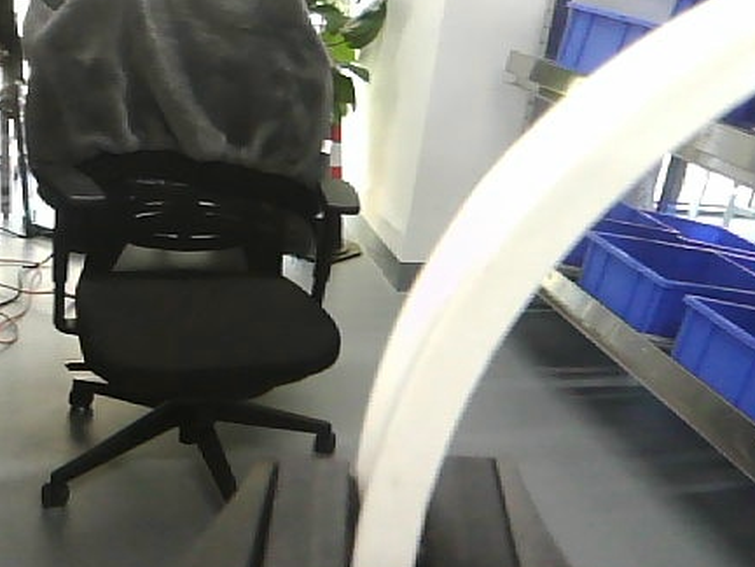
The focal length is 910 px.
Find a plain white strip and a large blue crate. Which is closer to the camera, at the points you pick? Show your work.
Plain white strip: at (734, 44), depth ≈ 8.4 cm
Large blue crate: at (638, 277), depth ≈ 214.0 cm
Comparison: 8.4 < 214.0
Answer: plain white strip
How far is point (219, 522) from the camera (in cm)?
9.3
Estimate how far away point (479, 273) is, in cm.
8.5
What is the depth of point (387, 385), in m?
0.093
